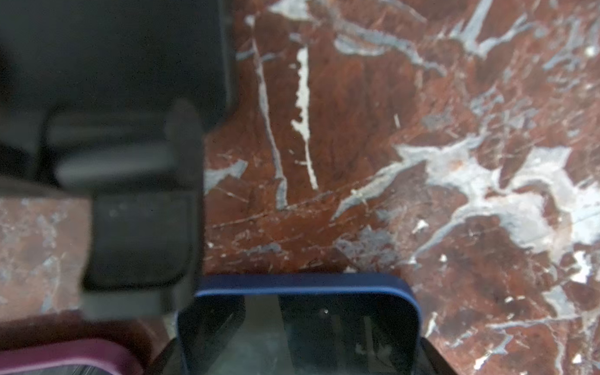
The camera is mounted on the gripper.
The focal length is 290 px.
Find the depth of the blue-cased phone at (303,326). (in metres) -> Maybe 0.083 metres.
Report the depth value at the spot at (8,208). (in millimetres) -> Close to 78 millimetres.
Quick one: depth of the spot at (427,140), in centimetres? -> 7.5 centimetres from the camera.
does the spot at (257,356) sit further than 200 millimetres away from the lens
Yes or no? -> No.
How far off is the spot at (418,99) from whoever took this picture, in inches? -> Estimated at 2.8 inches.
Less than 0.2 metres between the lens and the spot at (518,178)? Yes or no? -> Yes.
